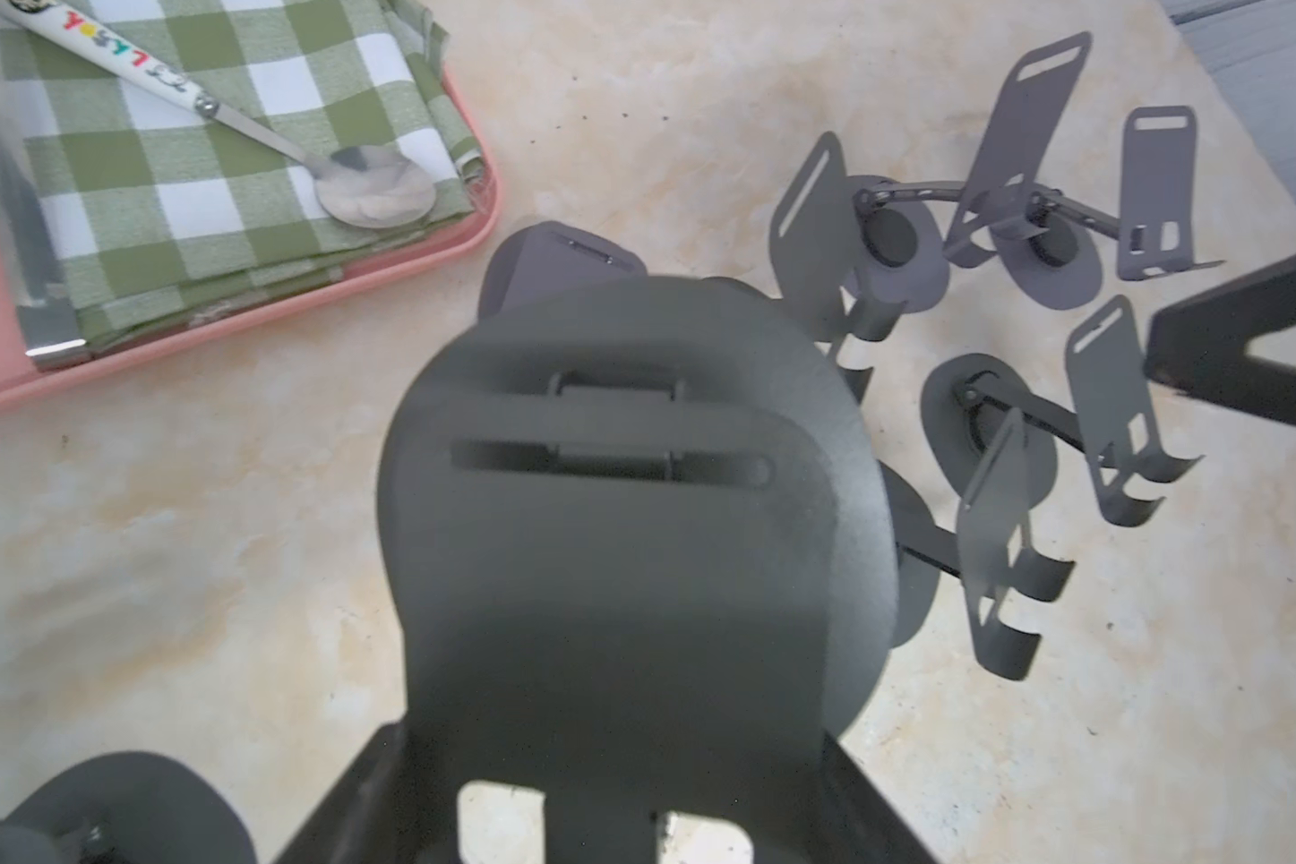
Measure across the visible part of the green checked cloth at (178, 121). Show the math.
True size ~ 16.9 cm
Opposite edges: (32, 165), (443, 44)
Size in pixels = sqrt((443 - 32)**2 + (165 - 44)**2) = 428 px
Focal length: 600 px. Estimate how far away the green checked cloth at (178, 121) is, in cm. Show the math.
Distance from the camera = focal length * true size / size in pixels = 600 * 16.9 / 428 = 23.7 cm
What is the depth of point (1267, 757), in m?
0.308
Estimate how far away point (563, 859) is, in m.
0.076
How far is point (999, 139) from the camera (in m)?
0.260
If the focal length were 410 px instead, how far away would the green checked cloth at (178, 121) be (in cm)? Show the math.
Distance from the camera = focal length * true size / size in pixels = 410 * 16.9 / 428 = 16.2 cm
